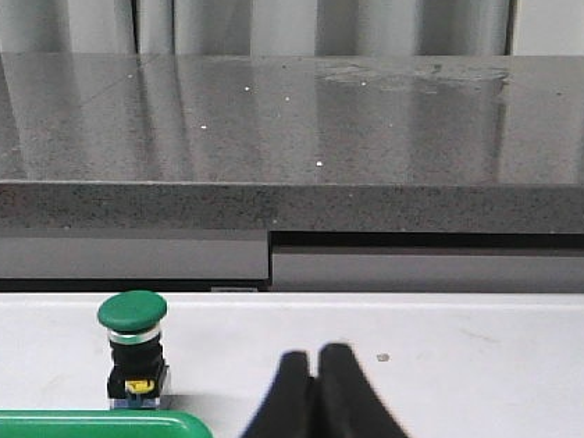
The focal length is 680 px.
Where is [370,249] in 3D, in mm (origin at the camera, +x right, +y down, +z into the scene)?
(64, 25, 553)

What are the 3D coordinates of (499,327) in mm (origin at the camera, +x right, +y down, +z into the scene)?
(156, 81, 511)

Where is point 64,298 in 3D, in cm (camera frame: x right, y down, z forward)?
(-18.3, 6.4, 56.0)

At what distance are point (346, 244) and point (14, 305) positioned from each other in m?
0.268

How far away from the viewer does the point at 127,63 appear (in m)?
1.013

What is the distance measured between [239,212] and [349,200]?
85 millimetres

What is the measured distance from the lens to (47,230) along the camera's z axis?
544 mm

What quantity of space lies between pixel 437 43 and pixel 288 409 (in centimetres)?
108.4

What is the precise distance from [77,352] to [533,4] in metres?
0.886

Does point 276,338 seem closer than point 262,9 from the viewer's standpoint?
Yes

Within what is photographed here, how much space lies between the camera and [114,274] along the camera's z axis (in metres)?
0.566

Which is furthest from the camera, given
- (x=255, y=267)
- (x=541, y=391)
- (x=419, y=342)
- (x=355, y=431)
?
(x=255, y=267)

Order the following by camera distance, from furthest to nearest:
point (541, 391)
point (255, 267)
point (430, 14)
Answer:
point (430, 14), point (255, 267), point (541, 391)

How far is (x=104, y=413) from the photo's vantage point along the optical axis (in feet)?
1.254

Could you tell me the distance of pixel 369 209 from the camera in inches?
20.58

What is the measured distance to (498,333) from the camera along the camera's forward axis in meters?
0.503

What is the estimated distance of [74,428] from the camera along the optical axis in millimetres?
379

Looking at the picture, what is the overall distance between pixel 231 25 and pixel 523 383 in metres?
0.829

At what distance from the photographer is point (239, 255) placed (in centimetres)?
55.3

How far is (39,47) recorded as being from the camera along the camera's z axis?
1.122 m

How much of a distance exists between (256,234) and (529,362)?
0.222m

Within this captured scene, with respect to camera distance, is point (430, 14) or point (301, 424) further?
point (430, 14)
